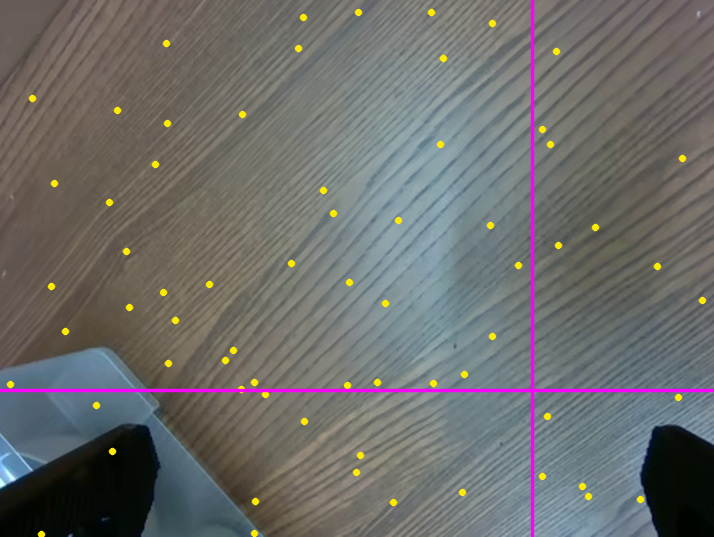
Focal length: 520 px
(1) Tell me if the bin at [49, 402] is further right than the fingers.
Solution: Nope.
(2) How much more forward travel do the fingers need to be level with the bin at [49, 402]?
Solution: 199 mm.
